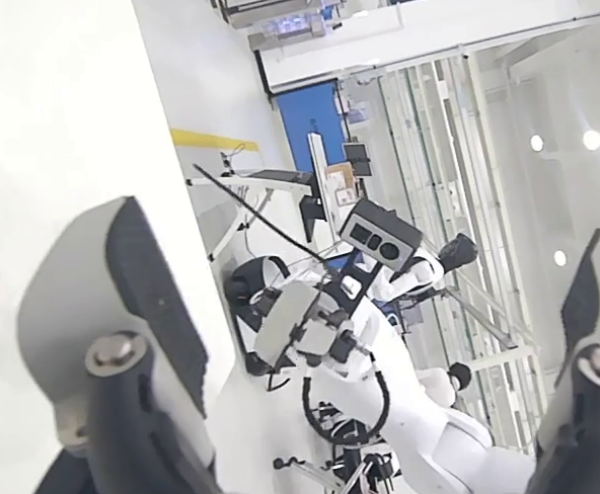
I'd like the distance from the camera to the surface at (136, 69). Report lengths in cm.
Around 69.7 centimetres.

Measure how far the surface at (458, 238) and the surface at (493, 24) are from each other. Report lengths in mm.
Around 2733 millimetres, point to point.

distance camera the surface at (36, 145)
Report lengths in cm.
Depth: 43.1 centimetres.

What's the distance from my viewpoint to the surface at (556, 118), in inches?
Approximately 191.2 inches.

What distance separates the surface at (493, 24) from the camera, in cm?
431.5 centimetres or so.

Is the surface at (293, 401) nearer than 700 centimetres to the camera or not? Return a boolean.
true

